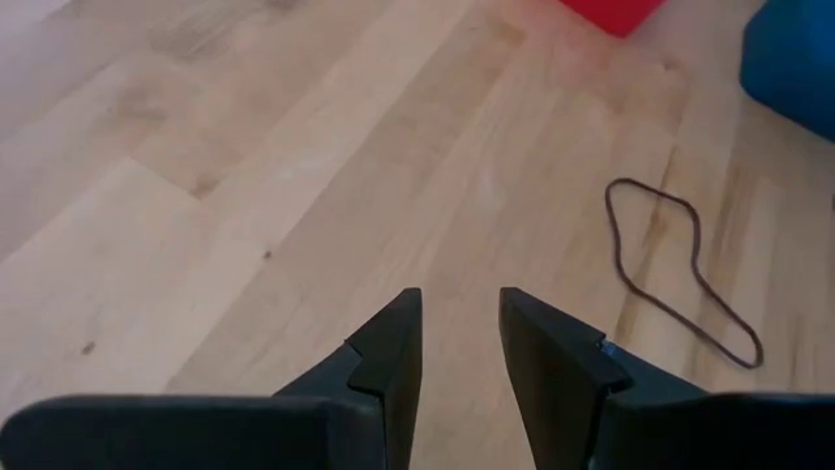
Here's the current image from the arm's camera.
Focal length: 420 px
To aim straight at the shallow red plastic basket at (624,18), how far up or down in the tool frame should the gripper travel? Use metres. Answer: up 0.11
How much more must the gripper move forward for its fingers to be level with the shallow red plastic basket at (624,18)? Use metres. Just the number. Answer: 0.29
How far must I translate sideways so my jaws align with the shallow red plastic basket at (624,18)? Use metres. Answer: right 0.15
